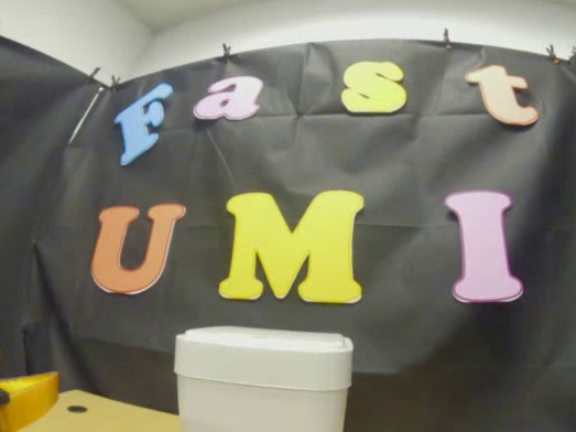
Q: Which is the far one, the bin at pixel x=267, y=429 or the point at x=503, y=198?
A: The point at x=503, y=198, I'd say.
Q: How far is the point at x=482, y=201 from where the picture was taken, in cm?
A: Close to 76.3 cm.
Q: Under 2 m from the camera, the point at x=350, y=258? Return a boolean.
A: True
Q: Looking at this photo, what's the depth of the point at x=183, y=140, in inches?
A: It's about 43.2 in away.
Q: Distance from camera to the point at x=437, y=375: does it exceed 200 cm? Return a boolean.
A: False
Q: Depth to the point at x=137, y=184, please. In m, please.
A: Close to 1.067 m.
